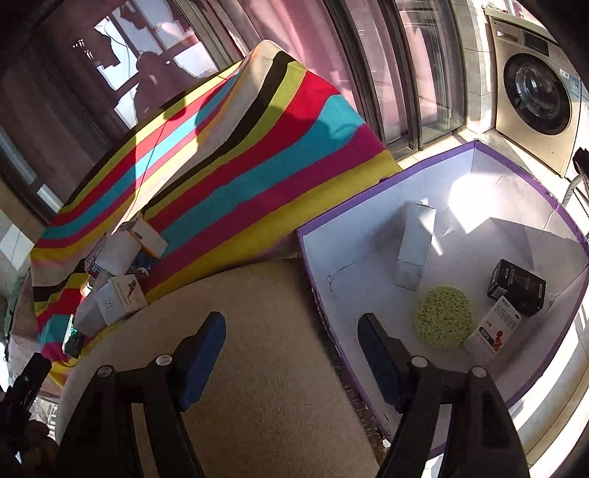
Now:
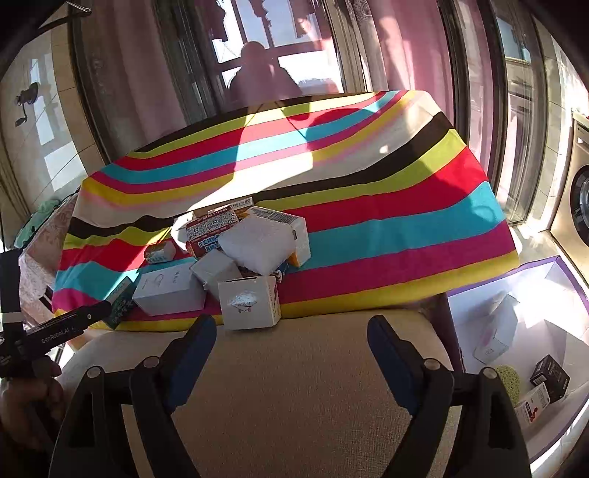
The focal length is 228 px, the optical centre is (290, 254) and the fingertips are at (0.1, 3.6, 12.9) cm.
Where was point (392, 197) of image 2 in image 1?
[244, 156]
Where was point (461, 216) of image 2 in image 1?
[310, 143]
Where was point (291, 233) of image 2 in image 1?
[131, 236]
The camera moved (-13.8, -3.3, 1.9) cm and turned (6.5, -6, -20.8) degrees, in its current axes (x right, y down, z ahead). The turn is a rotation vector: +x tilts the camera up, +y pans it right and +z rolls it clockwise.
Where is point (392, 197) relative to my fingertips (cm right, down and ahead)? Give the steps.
Same point in image 1: (244, 156)
Lens distortion: too large to triangulate
Depth by eye ≈ 30.8 cm
Right of the camera ≈ 15.2 cm
Down from the camera ≈ -8.5 cm
From the fingertips = (right, down, depth) − fingertips = (15.2, -8.5, 30.8) − (0.1, 3.6, 12.9) = (15.1, -12.1, 17.9) cm
Would the fingertips close on that exact spot? no
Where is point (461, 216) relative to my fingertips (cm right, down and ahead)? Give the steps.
Same point in image 1: (310, 143)
Lens distortion: too large to triangulate
Depth by eye ≈ 24.0 cm
Right of the camera ≈ 23.0 cm
Down from the camera ≈ -5.1 cm
From the fingertips = (right, down, depth) − fingertips = (23.0, -5.1, 24.0) − (0.1, 3.6, 12.9) = (22.9, -8.7, 11.1) cm
Would the fingertips close on that exact spot? no
